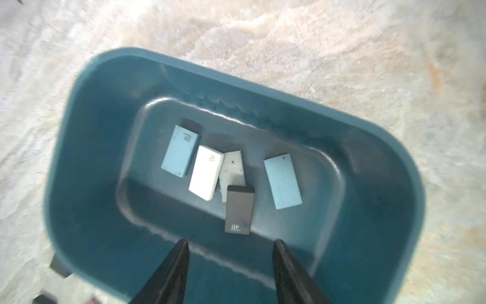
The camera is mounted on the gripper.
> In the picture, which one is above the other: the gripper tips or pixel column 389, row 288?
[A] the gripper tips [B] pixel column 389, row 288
[A]
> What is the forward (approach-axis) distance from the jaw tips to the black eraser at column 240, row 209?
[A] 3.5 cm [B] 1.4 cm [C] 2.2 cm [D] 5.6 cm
[D]
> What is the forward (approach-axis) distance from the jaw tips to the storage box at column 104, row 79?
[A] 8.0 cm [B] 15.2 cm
[A]
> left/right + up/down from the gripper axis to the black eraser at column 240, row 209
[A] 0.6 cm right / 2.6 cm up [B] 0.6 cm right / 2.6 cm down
[B]
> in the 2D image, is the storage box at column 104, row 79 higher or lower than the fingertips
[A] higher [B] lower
[A]
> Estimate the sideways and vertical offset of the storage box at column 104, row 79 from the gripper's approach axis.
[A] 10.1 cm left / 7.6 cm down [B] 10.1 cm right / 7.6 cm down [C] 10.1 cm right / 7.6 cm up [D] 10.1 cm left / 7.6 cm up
[D]
